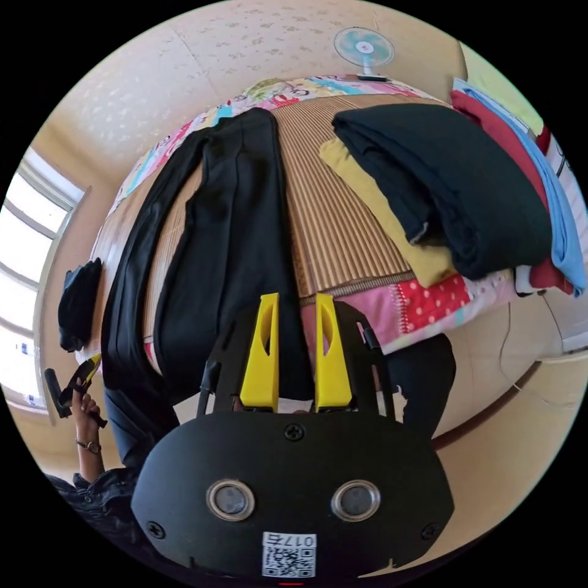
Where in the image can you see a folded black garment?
(76,306)

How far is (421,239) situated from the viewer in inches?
5.79

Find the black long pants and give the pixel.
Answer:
(226, 245)

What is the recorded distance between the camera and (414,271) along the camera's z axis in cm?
18.1

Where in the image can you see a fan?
(365, 46)

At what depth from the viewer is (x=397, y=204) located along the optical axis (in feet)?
0.508

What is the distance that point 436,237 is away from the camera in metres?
0.142
